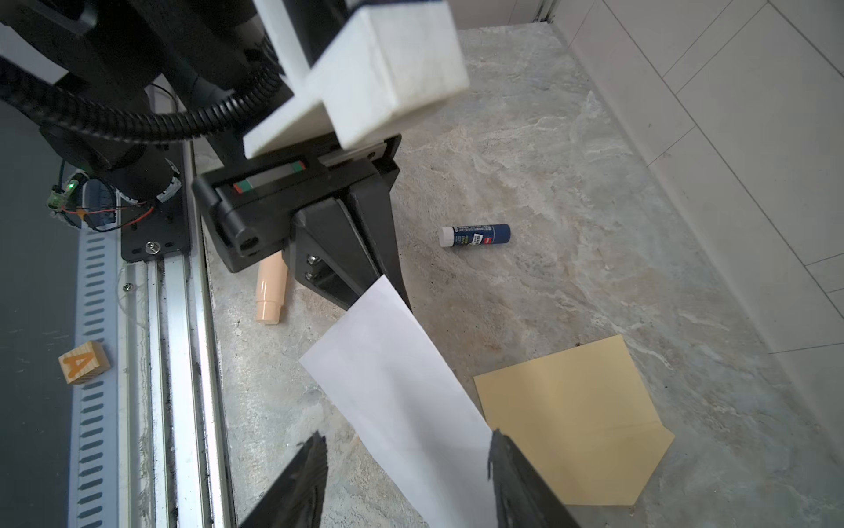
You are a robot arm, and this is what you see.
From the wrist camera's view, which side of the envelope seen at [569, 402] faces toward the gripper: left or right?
left
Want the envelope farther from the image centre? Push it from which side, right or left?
left
